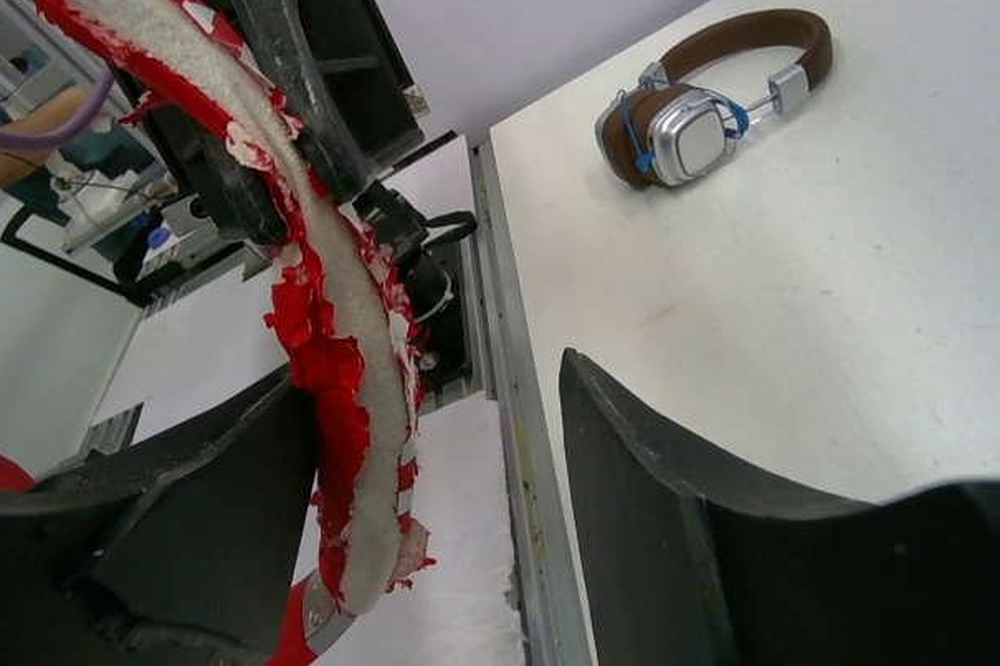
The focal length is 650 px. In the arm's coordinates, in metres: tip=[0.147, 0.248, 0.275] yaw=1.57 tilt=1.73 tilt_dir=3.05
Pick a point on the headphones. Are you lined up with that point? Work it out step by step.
Headphones: at (663, 133)
Going straight down, the gripper lands at: (444, 364)
Gap right in the image ≈ 0.075 m
Gap up in the image ≈ 0.361 m
Image right, in the arm's axes = (cos(yaw), sin(yaw)) = (cos(1.57), sin(1.57)) = (0.001, 1.000)
Image up, in the arm's axes = (-sin(yaw), cos(yaw)) = (-1.000, 0.001)
Move = gap right × image right + gap up × image up = 0.075 × (0.001, 1.000) + 0.361 × (-1.000, 0.001) = (-0.361, 0.075) m
New position = tip + move = (0.147, 0.248) + (-0.361, 0.075) = (-0.214, 0.323) m
Distance to move = √((-0.361)² + 0.075²) = 0.369 m
Lined up (within 0.02 m)? 0.369 ≥ 0.02, so no
